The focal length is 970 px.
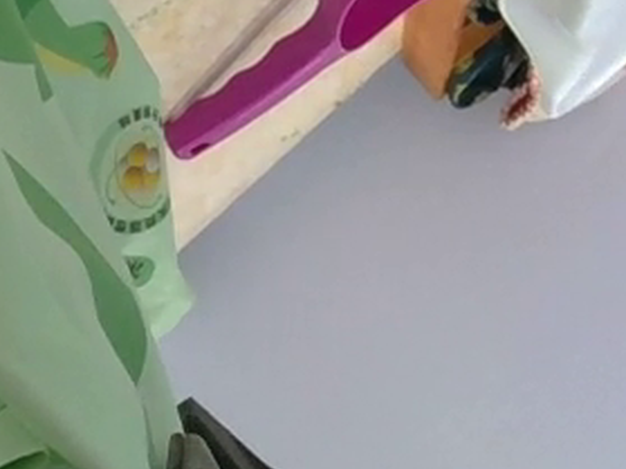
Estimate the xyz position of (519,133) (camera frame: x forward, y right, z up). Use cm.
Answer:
(90.1, 17.5, 8.6)

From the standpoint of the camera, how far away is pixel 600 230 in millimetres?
889

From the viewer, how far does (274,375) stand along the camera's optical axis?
0.934 m

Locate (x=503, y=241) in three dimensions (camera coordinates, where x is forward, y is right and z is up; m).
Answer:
(0.901, 0.164, -0.008)

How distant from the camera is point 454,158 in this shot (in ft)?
2.983

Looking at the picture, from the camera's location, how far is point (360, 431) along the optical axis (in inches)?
36.14

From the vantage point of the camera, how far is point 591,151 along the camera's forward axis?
2.926 ft

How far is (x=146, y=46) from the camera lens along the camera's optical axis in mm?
461

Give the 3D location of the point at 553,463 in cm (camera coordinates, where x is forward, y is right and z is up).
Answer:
(88.7, 20.9, -20.5)

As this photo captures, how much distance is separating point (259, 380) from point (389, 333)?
0.132m

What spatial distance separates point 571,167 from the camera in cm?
89.4

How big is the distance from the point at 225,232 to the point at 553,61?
61.0cm

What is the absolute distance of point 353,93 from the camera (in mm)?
837

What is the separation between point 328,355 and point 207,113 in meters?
0.419

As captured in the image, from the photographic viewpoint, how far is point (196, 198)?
0.765 m
